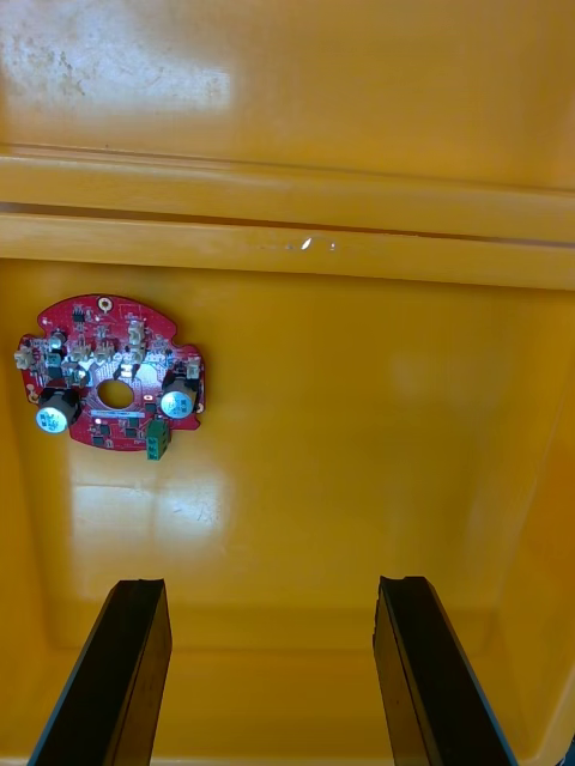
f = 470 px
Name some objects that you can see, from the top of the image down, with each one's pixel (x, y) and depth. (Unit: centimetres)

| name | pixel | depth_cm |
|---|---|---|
| yellow plastic bin | [361, 217] | 15.8 |
| red circuit board | [88, 340] | 22.5 |

